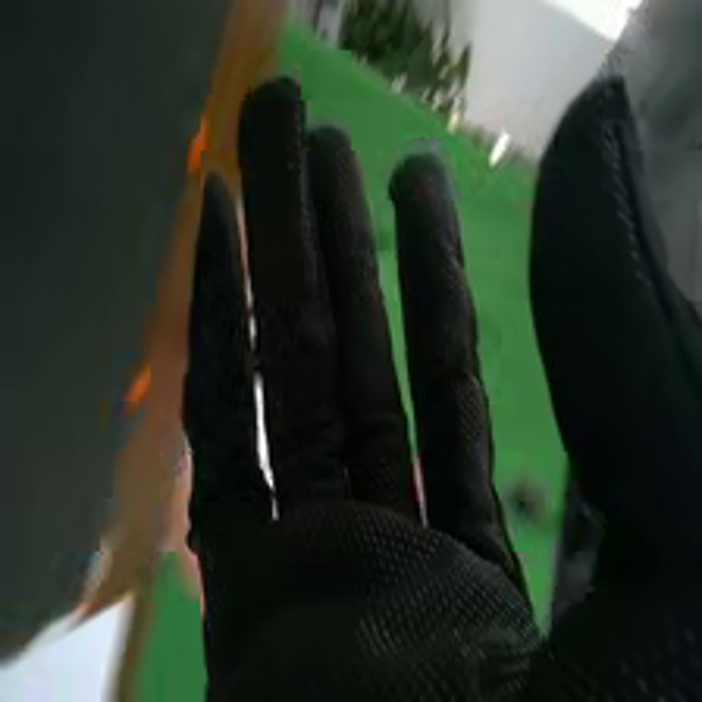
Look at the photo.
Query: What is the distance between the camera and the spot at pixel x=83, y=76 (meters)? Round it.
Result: About 0.22 meters from the camera.
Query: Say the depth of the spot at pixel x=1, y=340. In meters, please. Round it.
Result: The spot at pixel x=1, y=340 sits about 0.20 meters away.
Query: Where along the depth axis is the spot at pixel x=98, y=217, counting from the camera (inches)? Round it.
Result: It's about 10 inches away.
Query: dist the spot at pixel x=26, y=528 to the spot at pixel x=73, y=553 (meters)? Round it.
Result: My estimate is 0.05 meters.
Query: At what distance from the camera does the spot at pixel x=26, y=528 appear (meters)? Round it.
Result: Somewhere near 0.24 meters.
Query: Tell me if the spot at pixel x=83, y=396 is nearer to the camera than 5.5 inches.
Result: No.
